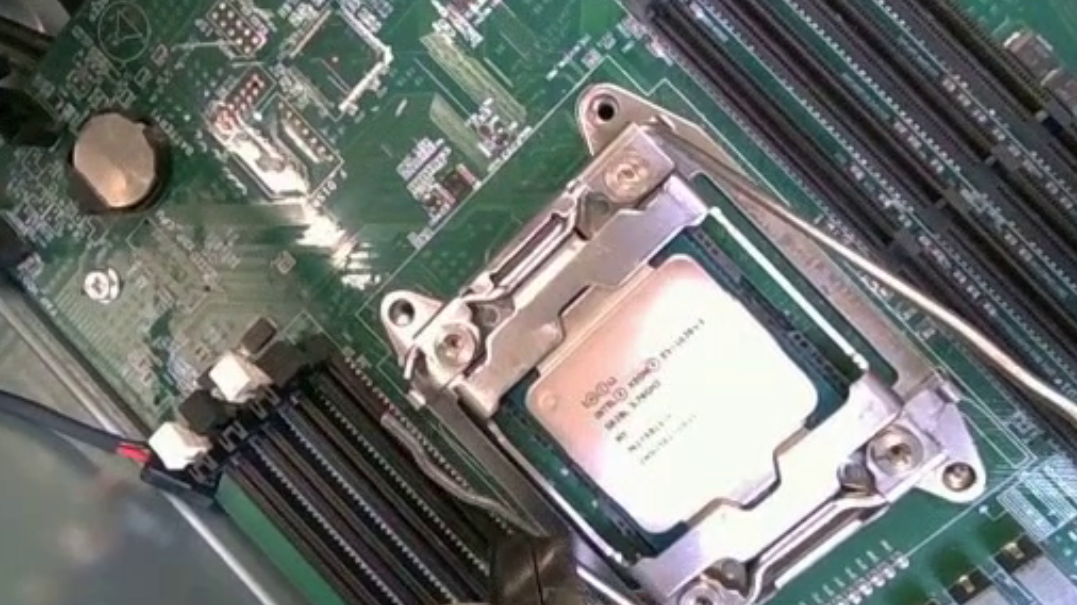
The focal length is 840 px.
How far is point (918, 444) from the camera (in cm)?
15.0
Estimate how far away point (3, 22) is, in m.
0.192
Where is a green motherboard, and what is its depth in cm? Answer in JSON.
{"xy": [318, 69], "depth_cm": 16.9}
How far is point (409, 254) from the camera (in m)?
0.171
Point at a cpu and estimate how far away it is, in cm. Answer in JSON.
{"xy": [699, 401], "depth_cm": 15.5}
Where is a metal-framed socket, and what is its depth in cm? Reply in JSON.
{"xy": [469, 339], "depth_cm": 16.4}
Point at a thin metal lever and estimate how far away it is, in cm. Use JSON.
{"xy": [978, 348], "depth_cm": 14.5}
